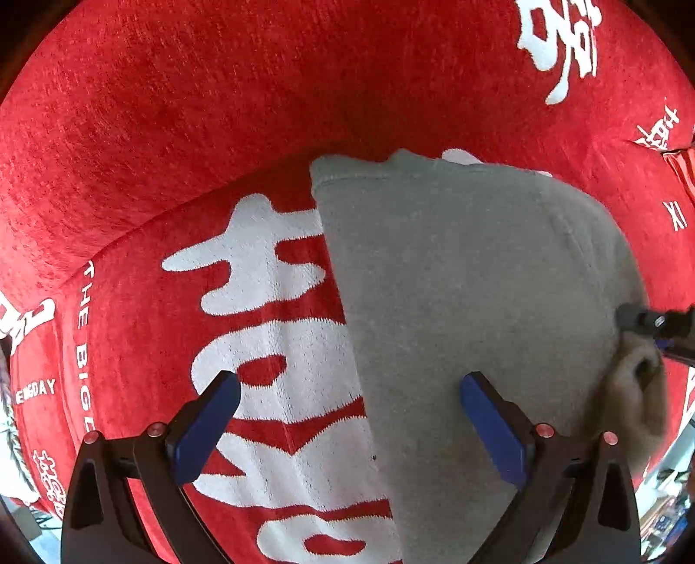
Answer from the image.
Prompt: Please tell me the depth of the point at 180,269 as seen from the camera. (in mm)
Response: 182 millimetres

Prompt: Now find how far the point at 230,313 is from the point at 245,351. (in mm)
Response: 29 millimetres

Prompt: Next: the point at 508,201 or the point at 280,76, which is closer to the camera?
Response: the point at 280,76

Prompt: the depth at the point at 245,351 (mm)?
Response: 163 millimetres

